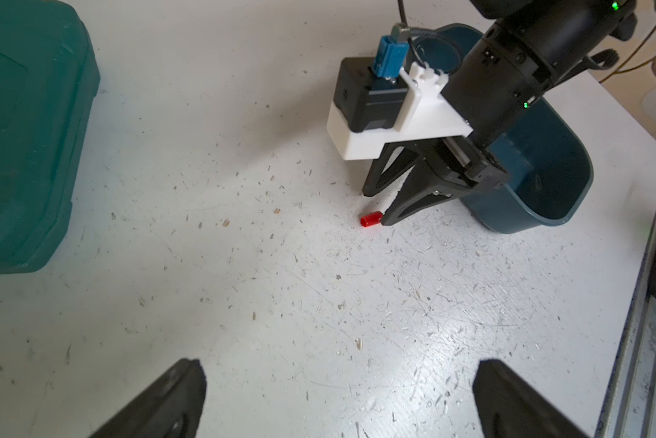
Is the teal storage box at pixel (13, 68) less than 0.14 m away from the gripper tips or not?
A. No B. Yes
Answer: A.
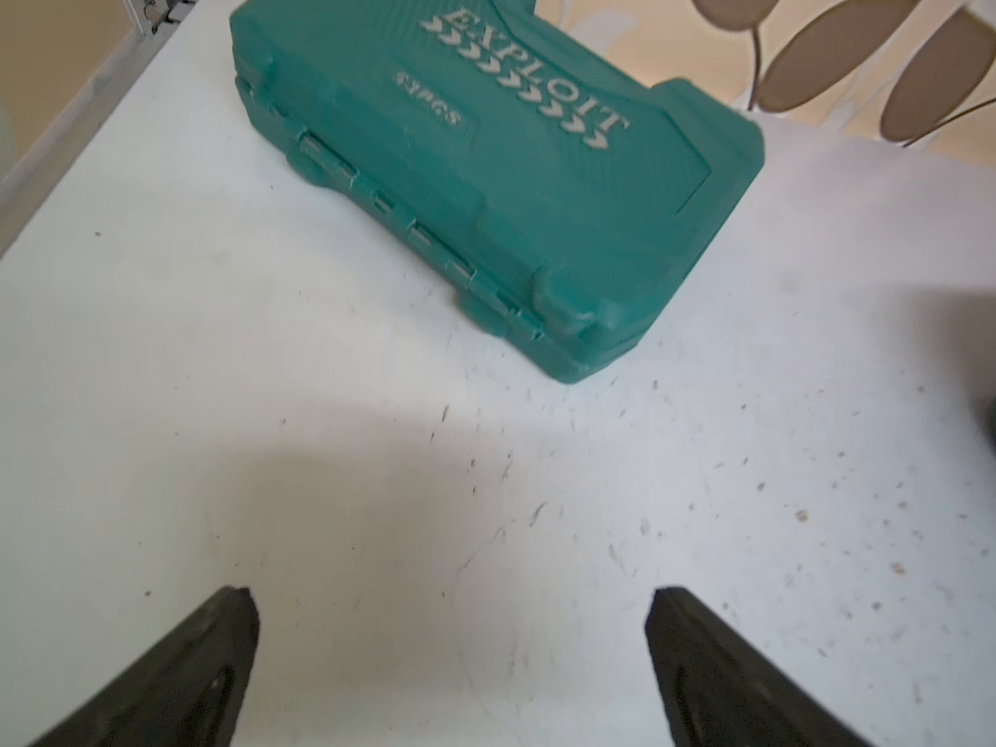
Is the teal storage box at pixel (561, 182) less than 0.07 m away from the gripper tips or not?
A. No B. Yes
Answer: A.
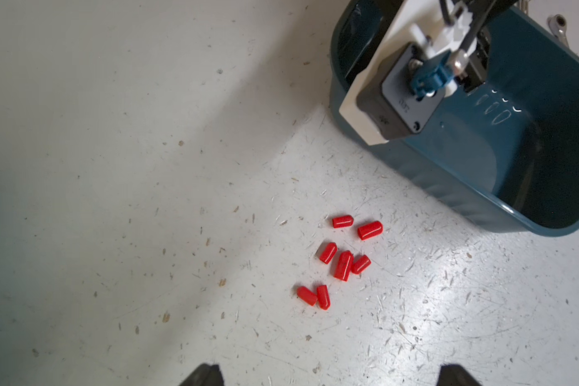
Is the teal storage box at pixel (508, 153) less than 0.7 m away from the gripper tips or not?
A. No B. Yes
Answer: B.
